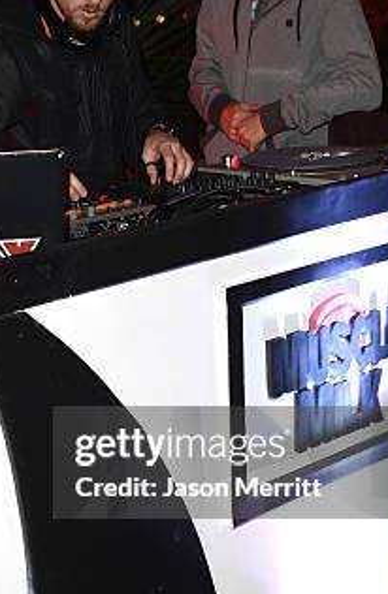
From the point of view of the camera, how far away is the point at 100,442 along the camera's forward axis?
1.75 m

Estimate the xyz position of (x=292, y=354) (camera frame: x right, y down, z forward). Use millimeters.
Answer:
(153, 89, 1984)

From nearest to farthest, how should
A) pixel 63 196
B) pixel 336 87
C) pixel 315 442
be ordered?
pixel 63 196 → pixel 315 442 → pixel 336 87

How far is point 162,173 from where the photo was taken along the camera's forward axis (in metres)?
2.45

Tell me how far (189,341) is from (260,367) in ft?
0.53

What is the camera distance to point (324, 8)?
2936 millimetres

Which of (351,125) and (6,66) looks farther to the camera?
(351,125)

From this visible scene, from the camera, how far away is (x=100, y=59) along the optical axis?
7.97 feet

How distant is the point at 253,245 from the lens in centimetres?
189

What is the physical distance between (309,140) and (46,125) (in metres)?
0.83

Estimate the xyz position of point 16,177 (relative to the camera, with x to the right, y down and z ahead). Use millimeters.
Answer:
(-237, -159, 1690)

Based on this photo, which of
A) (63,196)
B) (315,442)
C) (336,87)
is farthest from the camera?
(336,87)

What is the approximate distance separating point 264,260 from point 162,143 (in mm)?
603

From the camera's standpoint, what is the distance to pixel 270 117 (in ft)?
9.52

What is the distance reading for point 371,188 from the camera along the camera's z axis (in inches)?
80.7

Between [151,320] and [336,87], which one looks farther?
[336,87]

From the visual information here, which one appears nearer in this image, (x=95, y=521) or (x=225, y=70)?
(x=95, y=521)

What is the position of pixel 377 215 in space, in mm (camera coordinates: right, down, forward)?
(300, -134, 2091)

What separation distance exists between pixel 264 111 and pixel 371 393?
38.4 inches

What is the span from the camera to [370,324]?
2102 millimetres

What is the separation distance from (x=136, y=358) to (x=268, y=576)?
1.58 feet

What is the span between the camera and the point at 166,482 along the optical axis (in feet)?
6.05

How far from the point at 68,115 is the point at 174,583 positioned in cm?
94
